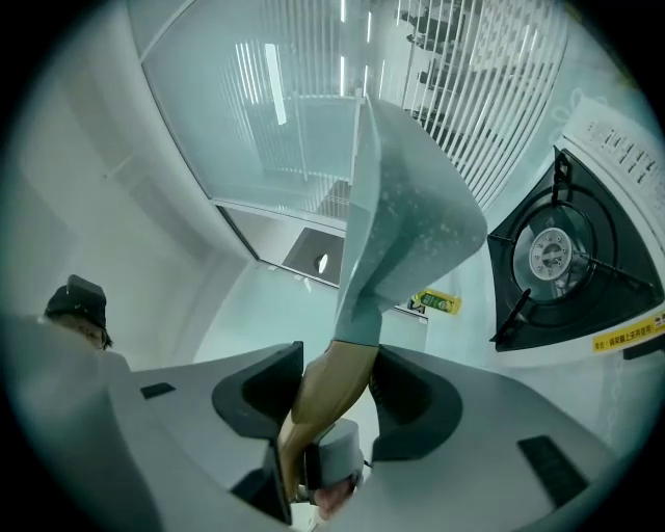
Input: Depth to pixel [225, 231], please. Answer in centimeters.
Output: About 136.1 cm.
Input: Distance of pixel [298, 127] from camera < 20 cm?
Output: Nope.
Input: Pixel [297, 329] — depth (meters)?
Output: About 1.519 m.
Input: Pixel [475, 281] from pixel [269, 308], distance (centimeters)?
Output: About 171.8 cm.
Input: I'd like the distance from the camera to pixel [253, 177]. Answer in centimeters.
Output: About 69.6 cm.
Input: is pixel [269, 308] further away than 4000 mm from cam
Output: Nope.
